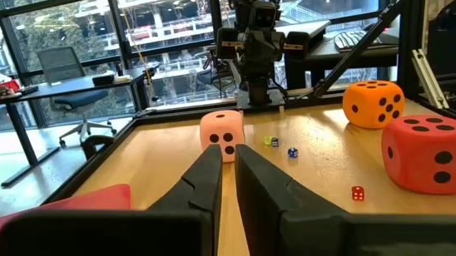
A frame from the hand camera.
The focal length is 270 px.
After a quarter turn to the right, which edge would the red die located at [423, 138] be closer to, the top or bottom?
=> bottom
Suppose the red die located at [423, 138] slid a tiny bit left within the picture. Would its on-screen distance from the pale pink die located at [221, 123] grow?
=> no
